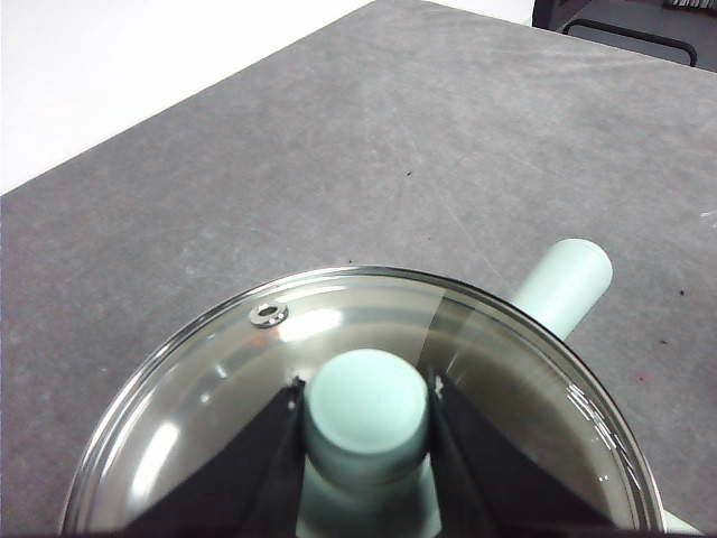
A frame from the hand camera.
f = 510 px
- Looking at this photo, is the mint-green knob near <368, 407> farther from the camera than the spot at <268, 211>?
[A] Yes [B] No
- [B] No
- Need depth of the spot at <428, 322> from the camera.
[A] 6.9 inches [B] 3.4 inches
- [A] 6.9 inches
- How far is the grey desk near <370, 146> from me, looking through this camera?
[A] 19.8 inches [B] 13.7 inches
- [A] 19.8 inches
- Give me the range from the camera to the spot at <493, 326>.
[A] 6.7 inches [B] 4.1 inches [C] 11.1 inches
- [A] 6.7 inches
